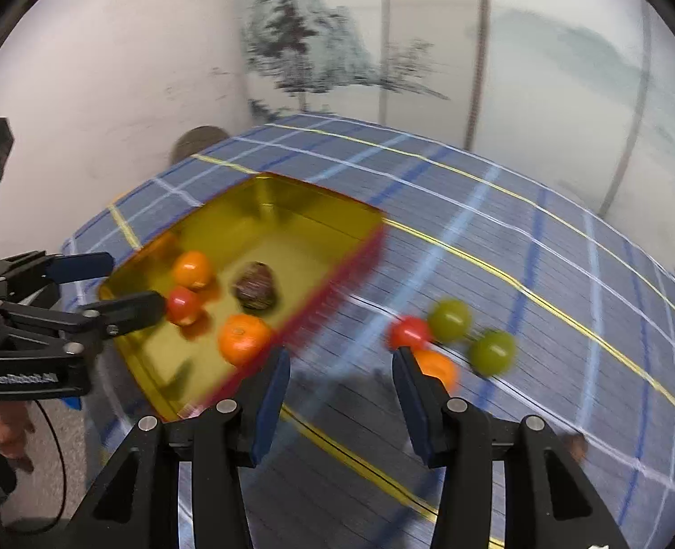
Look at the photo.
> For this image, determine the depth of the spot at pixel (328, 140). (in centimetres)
51.0
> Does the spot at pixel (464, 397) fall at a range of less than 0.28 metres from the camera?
Yes
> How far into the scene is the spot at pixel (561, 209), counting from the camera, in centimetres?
35.0
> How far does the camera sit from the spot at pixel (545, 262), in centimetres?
26.1
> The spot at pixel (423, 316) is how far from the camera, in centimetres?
21.9
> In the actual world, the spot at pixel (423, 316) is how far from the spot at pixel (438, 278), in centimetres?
4.9
